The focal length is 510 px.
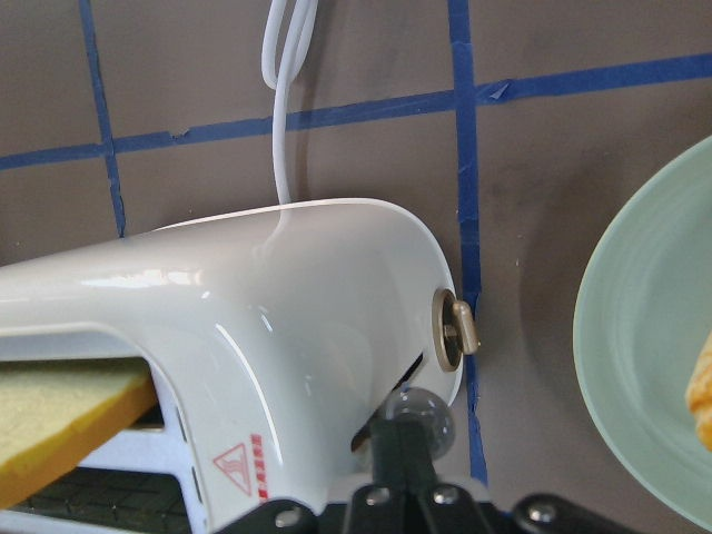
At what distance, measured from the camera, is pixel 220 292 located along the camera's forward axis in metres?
0.15

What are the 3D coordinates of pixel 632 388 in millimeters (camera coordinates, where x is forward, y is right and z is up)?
(254, 133, -62)

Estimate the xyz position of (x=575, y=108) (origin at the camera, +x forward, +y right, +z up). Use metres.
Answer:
(0.243, 0.101, 0.073)

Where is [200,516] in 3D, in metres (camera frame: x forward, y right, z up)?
(0.169, -0.053, -0.083)

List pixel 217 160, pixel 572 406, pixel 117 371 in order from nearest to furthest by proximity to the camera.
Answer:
pixel 117 371, pixel 572 406, pixel 217 160

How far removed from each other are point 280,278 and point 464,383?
170 millimetres

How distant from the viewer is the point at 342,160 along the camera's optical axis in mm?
292

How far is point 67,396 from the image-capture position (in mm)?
174

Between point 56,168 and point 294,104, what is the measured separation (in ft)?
0.68

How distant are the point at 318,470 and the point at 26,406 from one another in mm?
104

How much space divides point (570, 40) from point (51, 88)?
0.34m

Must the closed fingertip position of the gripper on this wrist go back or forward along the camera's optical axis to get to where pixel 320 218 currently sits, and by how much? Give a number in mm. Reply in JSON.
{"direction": "forward", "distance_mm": 62}

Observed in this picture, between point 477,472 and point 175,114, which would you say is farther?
point 175,114

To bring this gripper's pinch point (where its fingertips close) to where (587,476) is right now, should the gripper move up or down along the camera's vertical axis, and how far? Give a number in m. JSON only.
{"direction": "down", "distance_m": 0.056}

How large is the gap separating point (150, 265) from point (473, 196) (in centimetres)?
16.8

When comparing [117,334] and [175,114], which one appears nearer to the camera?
[117,334]

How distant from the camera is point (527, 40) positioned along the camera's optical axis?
0.24m

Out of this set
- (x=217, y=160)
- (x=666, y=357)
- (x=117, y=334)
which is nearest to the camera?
(x=117, y=334)

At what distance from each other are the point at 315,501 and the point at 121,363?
0.10 meters

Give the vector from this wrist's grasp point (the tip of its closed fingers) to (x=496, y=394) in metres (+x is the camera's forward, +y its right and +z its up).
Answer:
(0.129, 0.064, -0.013)

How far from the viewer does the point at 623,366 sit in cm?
25.2

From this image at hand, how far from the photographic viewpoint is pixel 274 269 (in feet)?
0.53

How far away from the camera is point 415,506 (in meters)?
0.11

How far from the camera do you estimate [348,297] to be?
177mm

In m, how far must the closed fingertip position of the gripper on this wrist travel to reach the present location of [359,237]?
0.09

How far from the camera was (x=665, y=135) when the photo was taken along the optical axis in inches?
9.12

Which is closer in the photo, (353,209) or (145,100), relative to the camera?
(353,209)
